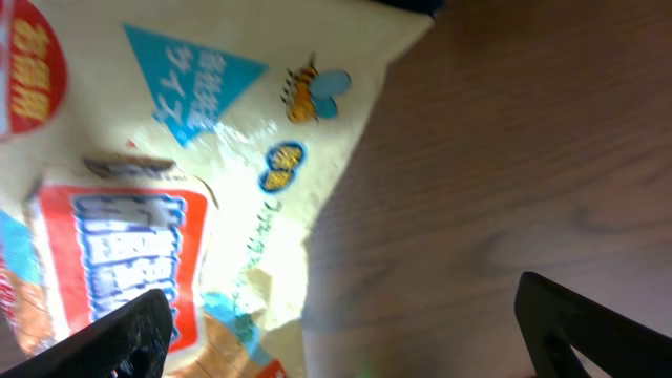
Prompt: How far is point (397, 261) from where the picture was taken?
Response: 19.9 cm

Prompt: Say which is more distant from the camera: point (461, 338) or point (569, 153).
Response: point (461, 338)

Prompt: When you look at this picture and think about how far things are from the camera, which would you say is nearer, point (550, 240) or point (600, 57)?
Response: point (600, 57)

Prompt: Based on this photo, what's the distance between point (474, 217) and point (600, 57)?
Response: 10.1 cm

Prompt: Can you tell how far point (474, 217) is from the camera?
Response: 19.7 cm

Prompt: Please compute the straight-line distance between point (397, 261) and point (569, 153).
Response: 11.5 cm

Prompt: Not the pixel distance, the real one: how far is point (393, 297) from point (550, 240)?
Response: 11.2 cm

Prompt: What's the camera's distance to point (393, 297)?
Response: 21.3 cm

